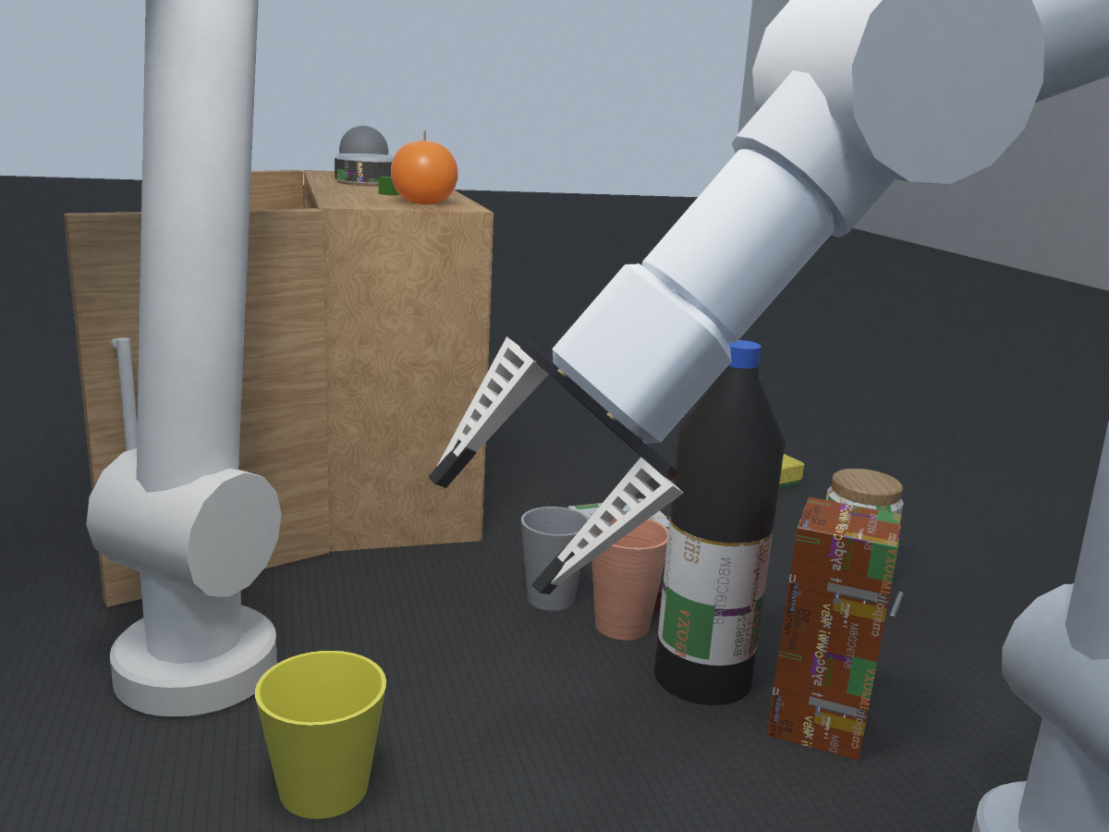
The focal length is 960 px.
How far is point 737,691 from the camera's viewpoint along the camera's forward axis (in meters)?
0.832

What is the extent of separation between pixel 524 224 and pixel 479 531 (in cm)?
301.3

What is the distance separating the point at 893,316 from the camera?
2.526m

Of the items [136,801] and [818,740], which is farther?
[818,740]

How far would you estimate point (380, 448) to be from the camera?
1.043m

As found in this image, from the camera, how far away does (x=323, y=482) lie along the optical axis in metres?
1.026

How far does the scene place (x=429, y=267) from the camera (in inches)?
39.16

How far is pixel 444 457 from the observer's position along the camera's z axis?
1.601 feet

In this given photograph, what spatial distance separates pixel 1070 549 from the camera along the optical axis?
1179mm

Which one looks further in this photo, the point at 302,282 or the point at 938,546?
the point at 938,546

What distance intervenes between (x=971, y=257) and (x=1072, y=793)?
11.525 feet

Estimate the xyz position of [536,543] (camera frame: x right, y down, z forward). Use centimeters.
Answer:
(-1.8, 12.5, 94.0)

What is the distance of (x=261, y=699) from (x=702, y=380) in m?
0.405

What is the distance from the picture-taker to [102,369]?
2.813 ft

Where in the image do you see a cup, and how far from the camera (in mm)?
(325, 751), 647 mm

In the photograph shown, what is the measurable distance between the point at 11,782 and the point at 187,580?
18.3 cm

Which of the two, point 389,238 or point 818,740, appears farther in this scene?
point 389,238

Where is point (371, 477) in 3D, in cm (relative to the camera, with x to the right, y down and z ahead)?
(-20.1, 6.8, 105.1)
